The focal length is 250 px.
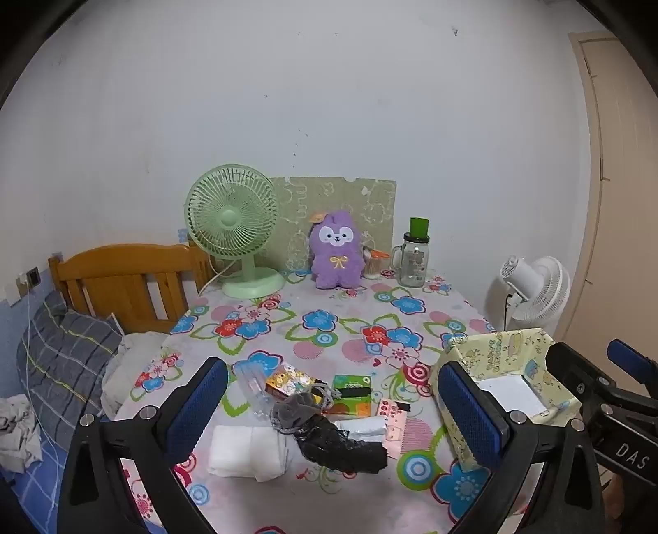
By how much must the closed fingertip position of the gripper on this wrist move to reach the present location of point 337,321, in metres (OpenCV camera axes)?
(0.012, 0.037, 0.392)

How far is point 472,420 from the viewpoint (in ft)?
0.235

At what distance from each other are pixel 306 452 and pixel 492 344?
28.6 centimetres

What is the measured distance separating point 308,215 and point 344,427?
1.967 ft

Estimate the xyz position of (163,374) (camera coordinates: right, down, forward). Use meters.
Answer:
(-0.288, 0.149, 0.347)

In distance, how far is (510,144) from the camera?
0.641 meters

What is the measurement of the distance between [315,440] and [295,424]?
33 millimetres

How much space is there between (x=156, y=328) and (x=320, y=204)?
767mm

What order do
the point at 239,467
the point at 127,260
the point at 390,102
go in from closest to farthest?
1. the point at 239,467
2. the point at 390,102
3. the point at 127,260

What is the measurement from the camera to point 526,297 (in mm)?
697

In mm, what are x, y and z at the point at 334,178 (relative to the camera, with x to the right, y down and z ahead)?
(8, -314, 685)

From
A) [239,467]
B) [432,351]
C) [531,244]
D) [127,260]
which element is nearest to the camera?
[239,467]

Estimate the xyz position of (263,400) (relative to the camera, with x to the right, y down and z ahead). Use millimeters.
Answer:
(-90, 152, 305)

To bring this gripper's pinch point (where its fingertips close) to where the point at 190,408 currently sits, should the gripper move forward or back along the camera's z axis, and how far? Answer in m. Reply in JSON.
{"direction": "back", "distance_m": 0.061}

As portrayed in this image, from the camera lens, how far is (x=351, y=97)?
579 millimetres

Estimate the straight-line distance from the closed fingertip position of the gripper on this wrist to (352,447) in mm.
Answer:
165

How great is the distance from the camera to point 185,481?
189 millimetres

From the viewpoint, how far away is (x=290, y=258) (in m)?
0.775

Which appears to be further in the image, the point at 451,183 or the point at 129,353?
the point at 451,183

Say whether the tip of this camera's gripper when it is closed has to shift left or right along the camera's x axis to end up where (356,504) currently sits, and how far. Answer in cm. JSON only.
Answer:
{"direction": "right", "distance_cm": 2.6}

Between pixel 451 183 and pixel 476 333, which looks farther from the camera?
pixel 451 183

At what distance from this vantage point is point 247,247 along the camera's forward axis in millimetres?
539

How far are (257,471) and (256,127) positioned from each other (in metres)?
0.773

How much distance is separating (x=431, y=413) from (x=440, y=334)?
0.675 ft

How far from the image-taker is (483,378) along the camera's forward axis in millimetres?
327

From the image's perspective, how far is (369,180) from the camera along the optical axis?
0.693m

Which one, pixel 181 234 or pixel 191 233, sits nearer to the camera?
pixel 191 233
